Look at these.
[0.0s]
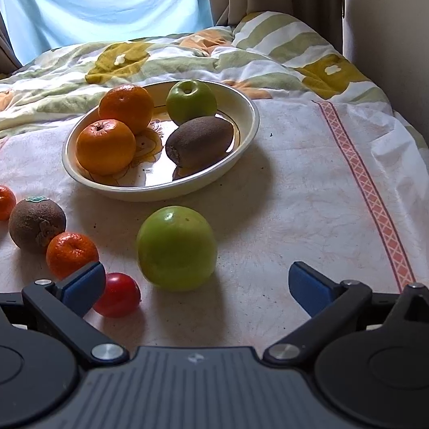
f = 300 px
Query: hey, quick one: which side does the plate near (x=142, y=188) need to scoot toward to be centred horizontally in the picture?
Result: Right
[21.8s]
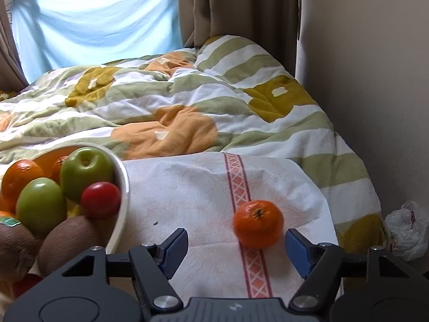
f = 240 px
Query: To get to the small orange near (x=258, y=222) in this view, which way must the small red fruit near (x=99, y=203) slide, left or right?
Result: Right
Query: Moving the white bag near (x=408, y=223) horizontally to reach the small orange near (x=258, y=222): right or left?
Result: Left
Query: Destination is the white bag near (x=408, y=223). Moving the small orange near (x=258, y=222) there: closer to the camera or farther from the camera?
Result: Farther
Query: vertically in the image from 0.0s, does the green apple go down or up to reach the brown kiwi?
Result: Up
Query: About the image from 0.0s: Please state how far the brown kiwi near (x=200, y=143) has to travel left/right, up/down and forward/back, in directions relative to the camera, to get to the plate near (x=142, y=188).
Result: Left 45 millimetres, down 39 millimetres and back 25 millimetres
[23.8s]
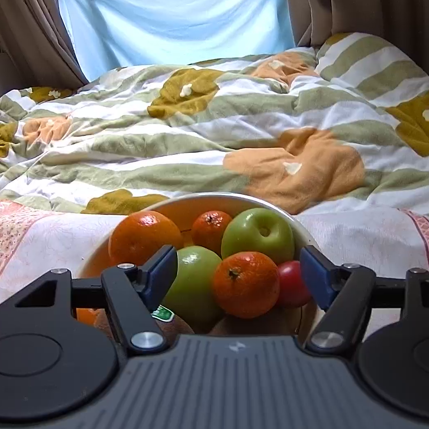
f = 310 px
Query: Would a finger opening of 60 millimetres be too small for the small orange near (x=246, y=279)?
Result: No
